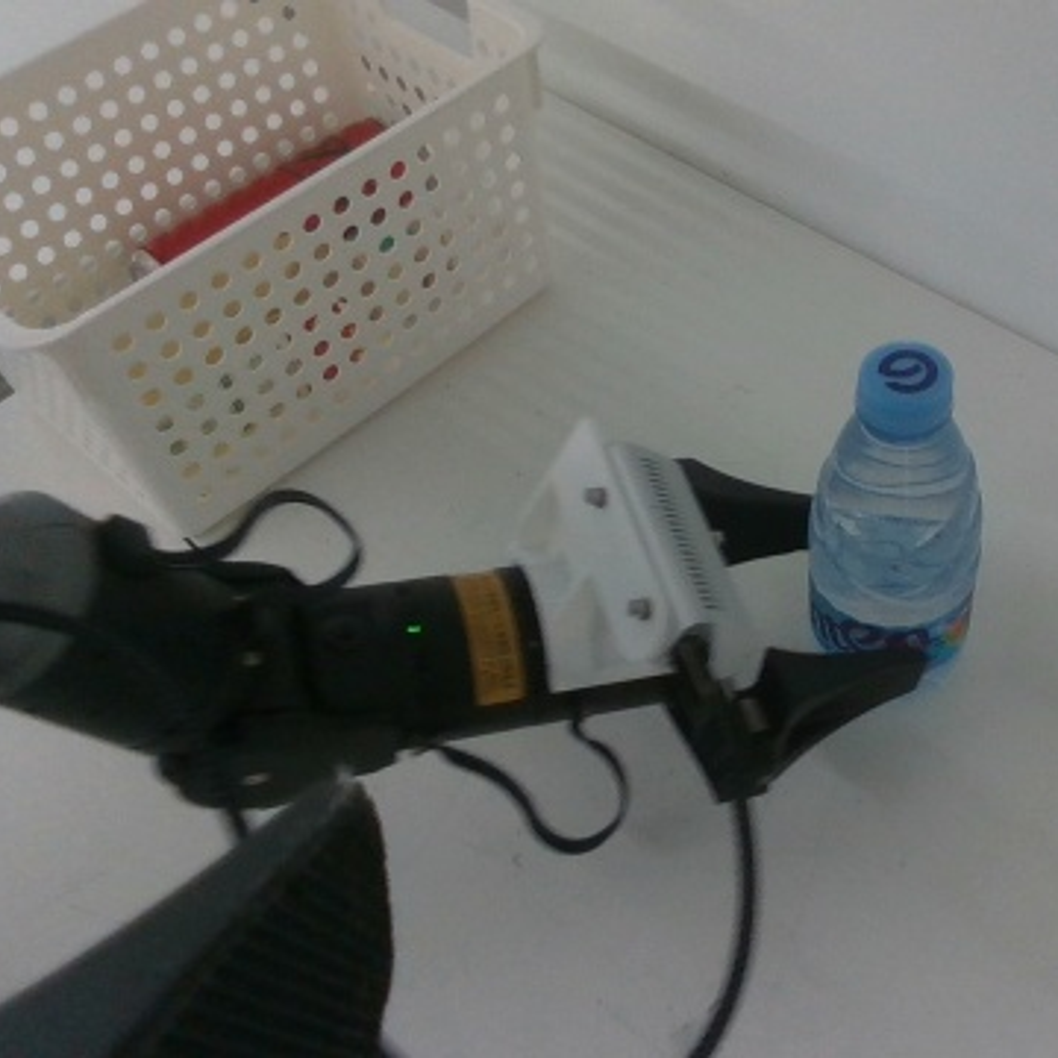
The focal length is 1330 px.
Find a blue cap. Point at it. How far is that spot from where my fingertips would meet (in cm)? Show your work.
Where the fingertips would meet: at (783, 894), depth: about 11.9 cm
Blue cap: at (906, 377), depth: about 43.2 cm
Forward = object depth - fingertip depth = 43.2 - 11.9 = 31.3 cm
Right of the fingertips: about 5.9 cm
Down from the fingertips: about -8.4 cm
Total distance = sqrt(forward^2 + right^2 + down^2) = sqrt(31.3^2 + 5.9^2 + (-8.4)^2) = 32.9 cm
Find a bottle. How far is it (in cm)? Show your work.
Position in the image: (900, 489)
Edge pixels: (814, 495), (978, 508)
Size in pixels = sqrt((978 - 814)^2 + (508 - 495)^2) = 165 px
Physical size: about 5.7 cm
Distance from the camera = focal length * physical size / size in pixels = 1330 * 5.7 / 165 = 45.9 cm
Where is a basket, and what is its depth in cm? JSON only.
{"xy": [207, 365], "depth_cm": 53.8}
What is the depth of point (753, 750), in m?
0.42
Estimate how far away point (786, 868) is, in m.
0.49
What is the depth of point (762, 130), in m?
0.71
